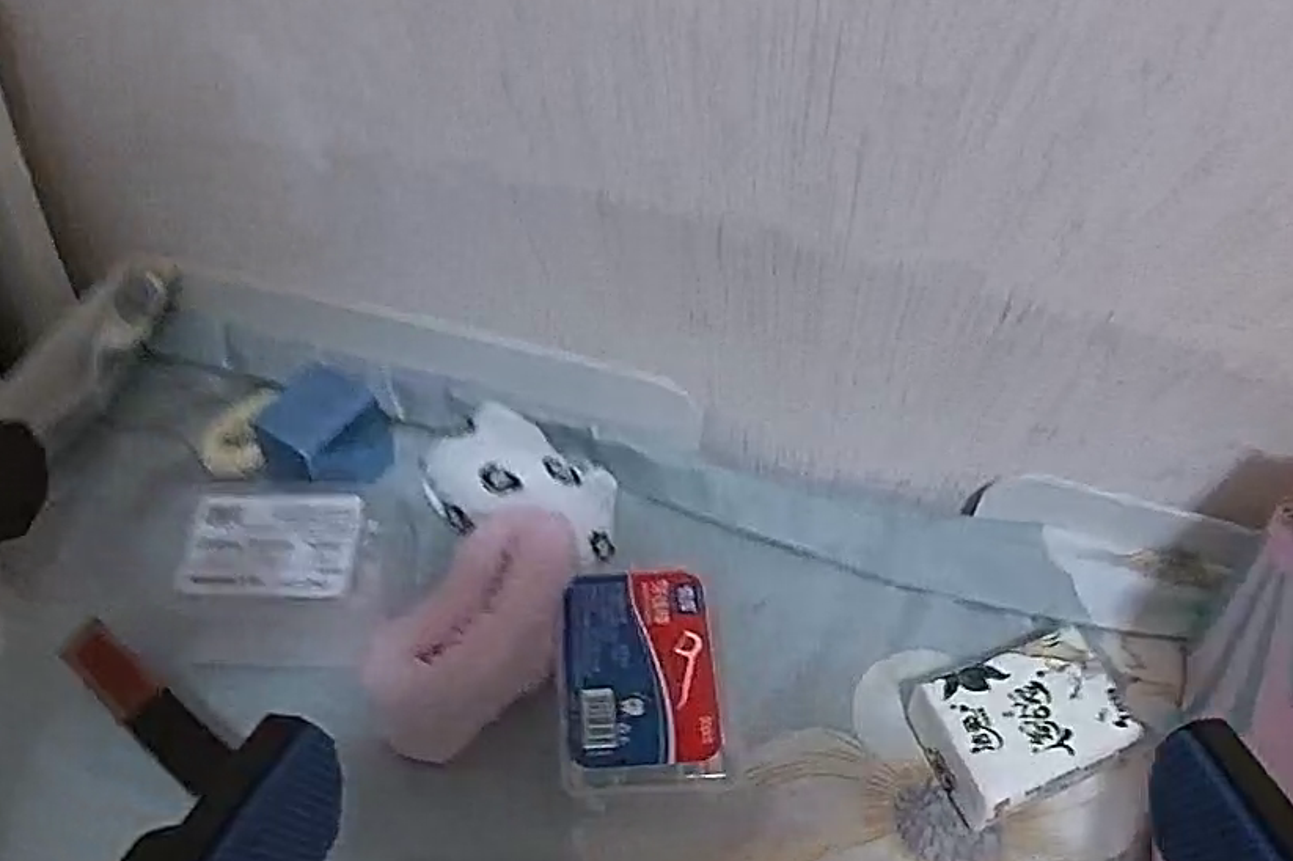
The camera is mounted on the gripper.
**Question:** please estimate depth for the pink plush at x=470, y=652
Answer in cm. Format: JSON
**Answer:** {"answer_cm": 26.6}

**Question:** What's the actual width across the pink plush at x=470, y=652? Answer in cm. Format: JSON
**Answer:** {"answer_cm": 4.3}

